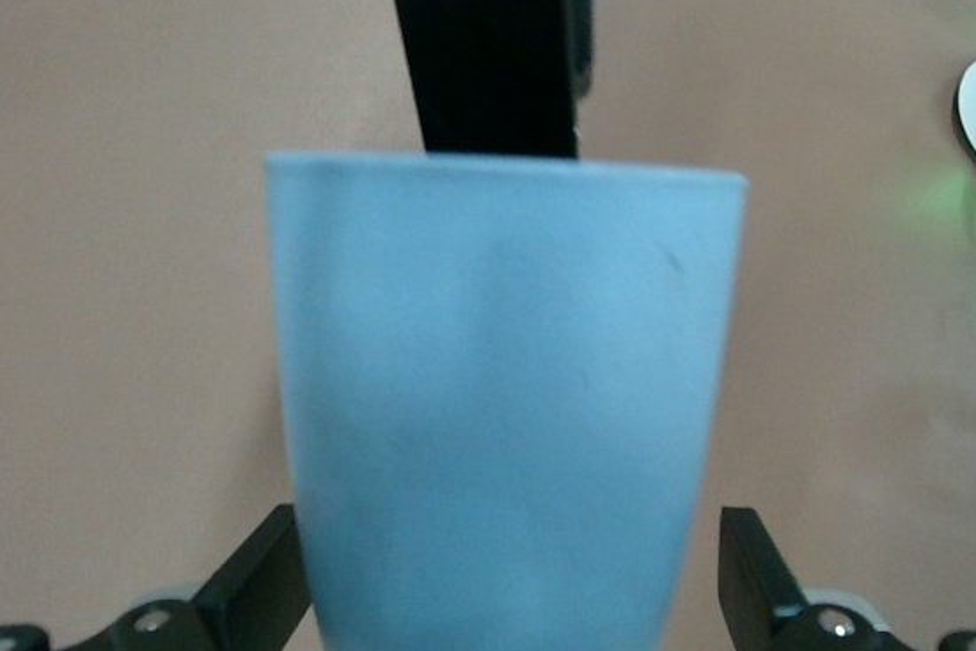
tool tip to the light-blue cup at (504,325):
3.1in
